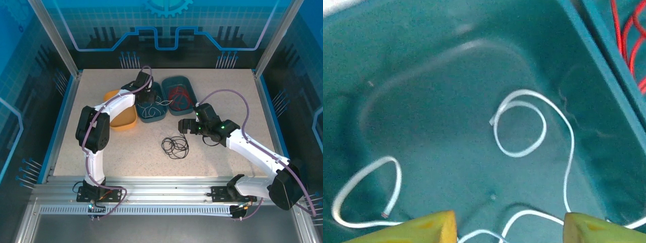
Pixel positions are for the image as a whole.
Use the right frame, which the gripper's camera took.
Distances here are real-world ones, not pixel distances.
The point at (502, 76) lies at a distance from the point at (382, 192) of about 0.114 m.
In the comparison between the point at (544, 126) and the point at (581, 3), the closer to the camera is the point at (581, 3).
The distance from the camera to the point at (382, 192) is 0.178 m.
The picture puts the point at (575, 220) at a depth of 0.078 m.
The point at (494, 46) appears at a camera distance of 0.197 m.
The point at (616, 31) is at a depth of 0.191 m.
